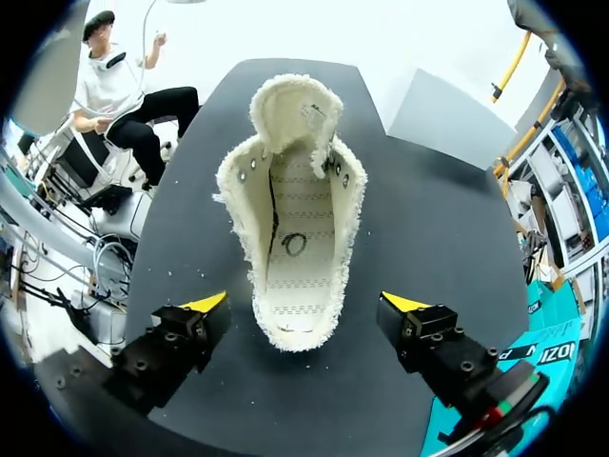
What is the direct line distance between the spot at (x=381, y=82) and the spot at (x=421, y=242)?
A. 31.8cm
B. 49.5cm
C. 77.1cm
A. 31.8cm
What is the direct line distance between the spot at (x=332, y=285) and the spot at (x=292, y=135)?
A. 1.3cm
B. 5.9cm
C. 12.5cm
D. 2.8cm
C. 12.5cm
What is the direct line distance between the spot at (x=350, y=127) and the spot at (x=197, y=156)?
A. 24.6cm
B. 45.3cm
C. 83.3cm
D. 153.3cm
A. 24.6cm
Where along the depth axis is the spot at (x=381, y=82), counting from the camera?
A. 21.5cm
B. 30.2cm
C. 15.3cm
B. 30.2cm
The spot at (x=292, y=135) — depth?
A. 62.0cm
B. 31.3cm
C. 123.0cm
D. 15.8cm
D. 15.8cm
